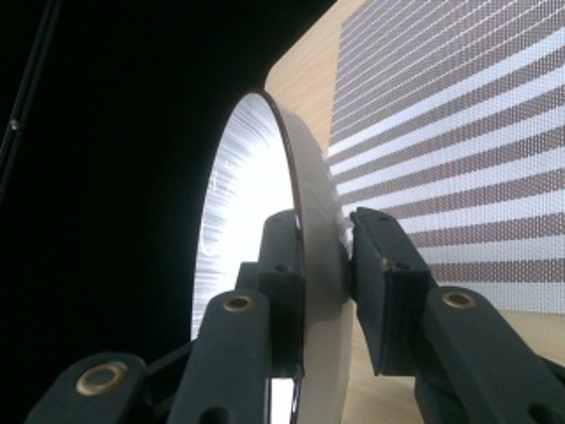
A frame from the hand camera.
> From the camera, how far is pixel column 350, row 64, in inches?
15.4 in
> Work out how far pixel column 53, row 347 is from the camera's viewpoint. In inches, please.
41.4 in
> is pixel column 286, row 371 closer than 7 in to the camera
yes
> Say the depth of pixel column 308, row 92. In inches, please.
18.3 in
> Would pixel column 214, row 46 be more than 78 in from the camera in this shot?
no
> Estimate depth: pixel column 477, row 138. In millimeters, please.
237 mm
